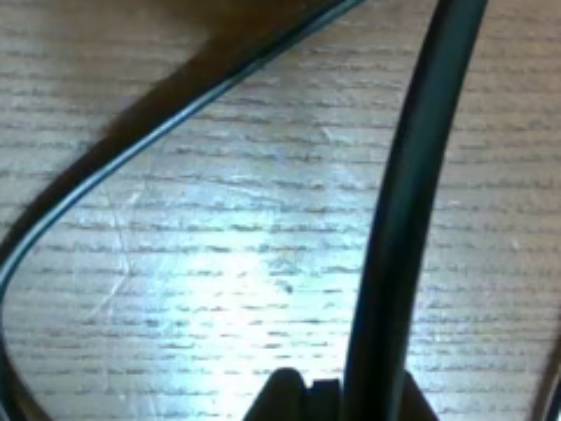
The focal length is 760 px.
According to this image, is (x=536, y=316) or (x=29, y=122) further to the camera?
(x=536, y=316)

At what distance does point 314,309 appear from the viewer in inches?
6.13

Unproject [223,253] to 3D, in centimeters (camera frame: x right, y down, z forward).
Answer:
(-1.1, 0.8, 14.8)

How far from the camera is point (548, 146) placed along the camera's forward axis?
0.475ft

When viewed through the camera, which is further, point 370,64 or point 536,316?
point 536,316

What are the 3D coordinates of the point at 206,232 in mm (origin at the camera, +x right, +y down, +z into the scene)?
(-14, 4, 146)

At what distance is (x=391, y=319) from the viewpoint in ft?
0.263

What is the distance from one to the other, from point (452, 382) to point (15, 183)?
99mm

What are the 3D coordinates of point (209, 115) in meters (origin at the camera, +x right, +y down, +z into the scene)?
(-0.013, -0.017, 0.137)

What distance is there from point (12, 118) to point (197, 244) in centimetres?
4.0

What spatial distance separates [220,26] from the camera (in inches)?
5.12

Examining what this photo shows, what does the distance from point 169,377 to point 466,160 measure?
7.4cm

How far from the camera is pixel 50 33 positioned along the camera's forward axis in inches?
5.05

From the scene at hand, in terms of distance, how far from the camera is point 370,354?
0.265 feet

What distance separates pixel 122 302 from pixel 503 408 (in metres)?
0.087

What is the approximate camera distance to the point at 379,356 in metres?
0.081

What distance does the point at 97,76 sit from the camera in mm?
132

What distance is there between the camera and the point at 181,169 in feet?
0.461

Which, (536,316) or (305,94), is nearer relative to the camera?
(305,94)

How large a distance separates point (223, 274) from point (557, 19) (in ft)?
0.261
